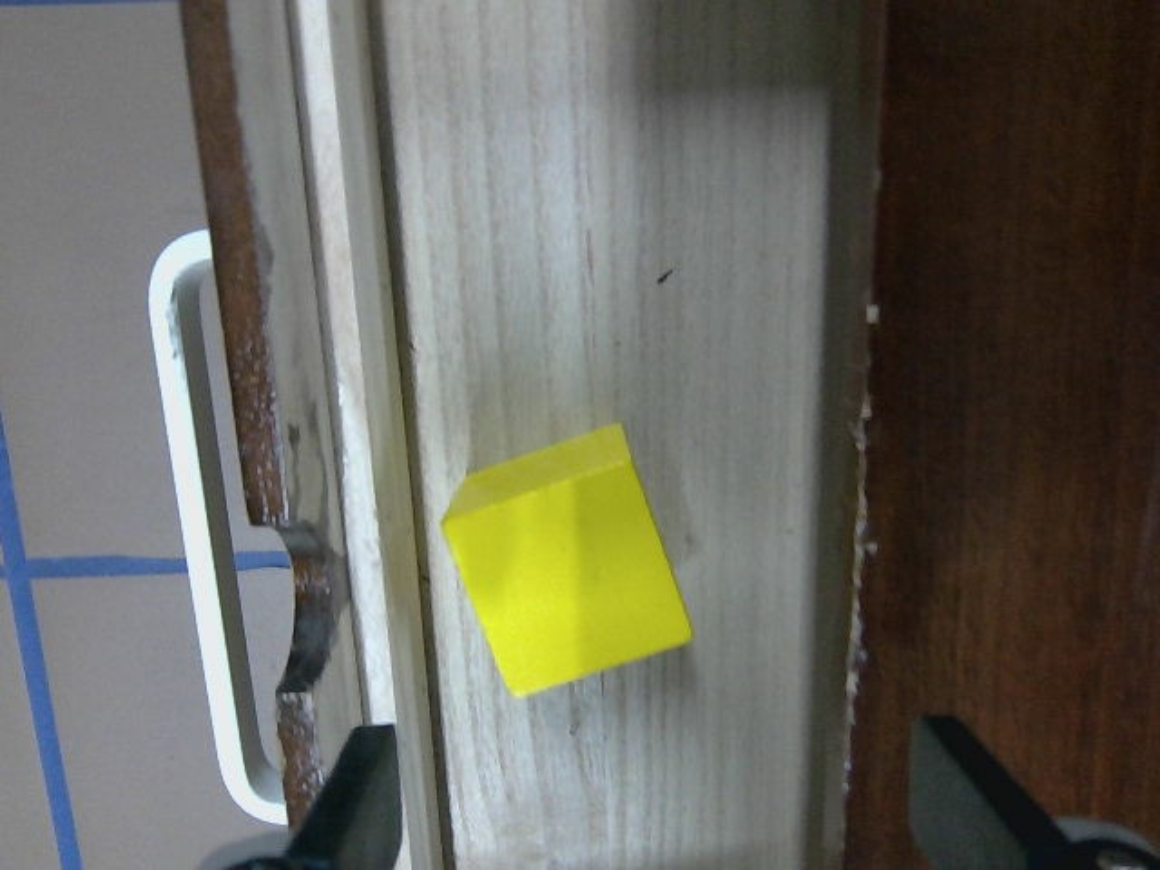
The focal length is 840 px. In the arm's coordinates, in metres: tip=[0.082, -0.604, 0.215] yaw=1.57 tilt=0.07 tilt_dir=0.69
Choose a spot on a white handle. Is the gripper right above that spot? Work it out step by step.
White handle: at (183, 263)
Going straight down, the gripper lands at: (628, 638)
Offset right in the picture ≈ -0.105 m
Offset up in the picture ≈ 0.094 m
Picture right, in the arm's axes = (cos(yaw), sin(yaw)) = (cos(1.57), sin(1.57)) = (0.001, 1.000)
Picture up, in the arm's axes = (-sin(yaw), cos(yaw)) = (-1.000, 0.001)
Move = offset right × picture right + offset up × picture up = -0.105 × (0.001, 1.000) + 0.094 × (-1.000, 0.001) = (-0.094, -0.105) m
Goal = tip + move = (0.082, -0.604) + (-0.094, -0.105) = (-0.012, -0.709) m
Distance to move = √((-0.094)² + (-0.105)²) = 0.141 m
Lined up (within 0.02 m)? 0.141 ≥ 0.02, so no
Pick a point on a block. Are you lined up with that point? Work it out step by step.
Block: at (550, 530)
Going straight down, the gripper lands at: (628, 638)
Offset right in the picture ≈ -0.018 m
Offset up in the picture ≈ 0.028 m
Picture right, in the arm's axes = (cos(yaw), sin(yaw)) = (cos(1.57), sin(1.57)) = (0.001, 1.000)
Picture up, in the arm's axes = (-sin(yaw), cos(yaw)) = (-1.000, 0.001)
Move = offset right × picture right + offset up × picture up = -0.018 × (0.001, 1.000) + 0.028 × (-1.000, 0.001) = (-0.028, -0.018) m
Goal = tip + move = (0.082, -0.604) + (-0.028, -0.018) = (0.054, -0.622) m
Distance to move = √((-0.028)² + (-0.018)²) = 0.033 m
Lined up (within 0.02 m)? 0.033 ≥ 0.02, so no
